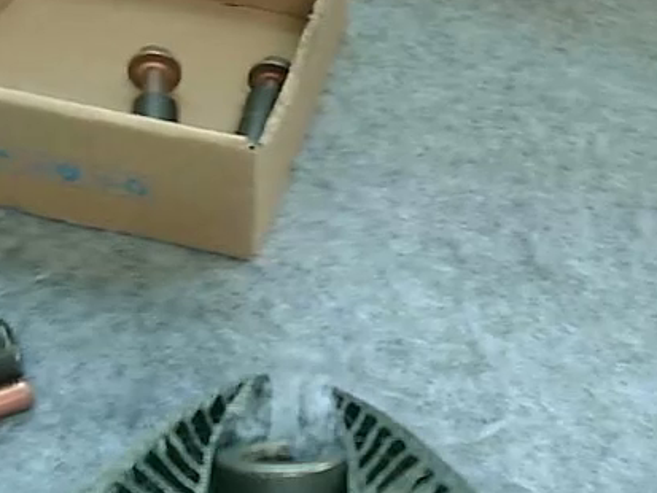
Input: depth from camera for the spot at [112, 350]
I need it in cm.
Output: approximately 21.5 cm
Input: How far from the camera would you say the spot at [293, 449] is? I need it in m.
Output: approximately 0.103 m
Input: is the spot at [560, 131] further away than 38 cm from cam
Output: no
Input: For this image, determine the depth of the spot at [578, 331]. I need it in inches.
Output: approximately 8.9 in
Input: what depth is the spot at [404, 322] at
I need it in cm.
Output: approximately 22.6 cm
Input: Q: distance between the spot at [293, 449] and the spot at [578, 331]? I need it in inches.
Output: approximately 5.9 in
